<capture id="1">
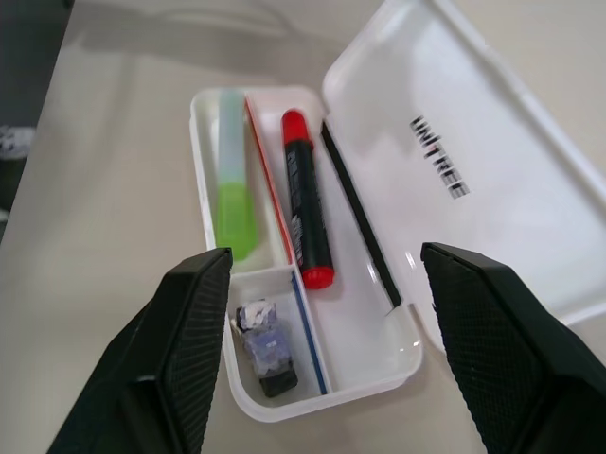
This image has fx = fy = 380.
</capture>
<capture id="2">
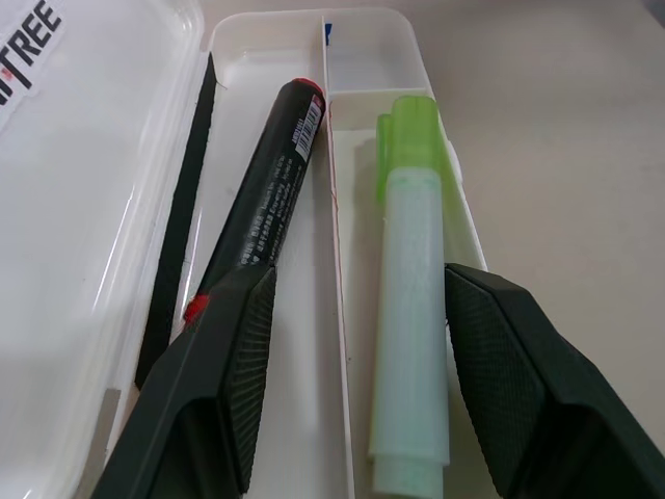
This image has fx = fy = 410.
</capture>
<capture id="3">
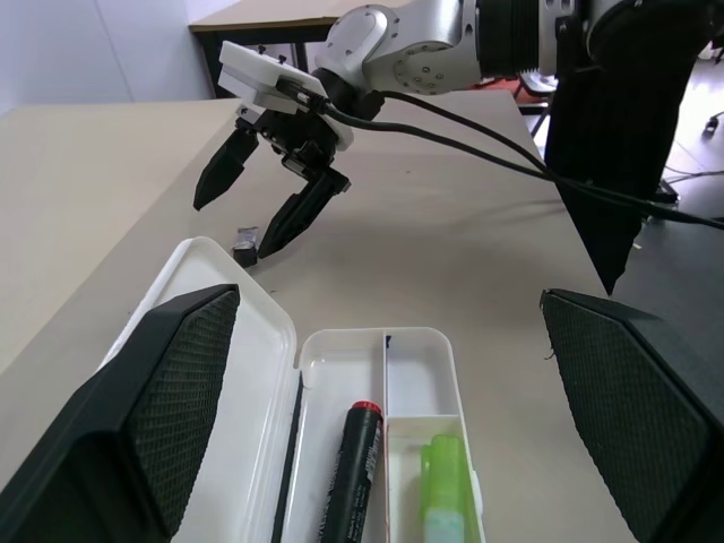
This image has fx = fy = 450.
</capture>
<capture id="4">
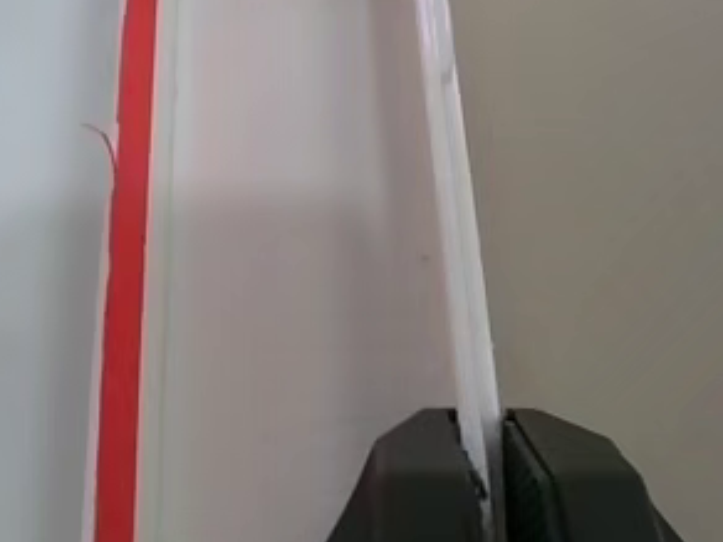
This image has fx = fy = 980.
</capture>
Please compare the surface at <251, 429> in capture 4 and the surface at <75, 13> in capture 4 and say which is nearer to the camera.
The surface at <251, 429> in capture 4, it seems.
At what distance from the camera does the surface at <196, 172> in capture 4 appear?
Maybe 0.129 meters.
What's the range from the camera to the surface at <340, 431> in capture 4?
The depth is 0.108 meters.
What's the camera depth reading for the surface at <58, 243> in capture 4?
Roughly 0.125 meters.
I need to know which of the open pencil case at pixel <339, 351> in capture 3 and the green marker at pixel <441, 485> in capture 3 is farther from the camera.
The open pencil case is deeper.
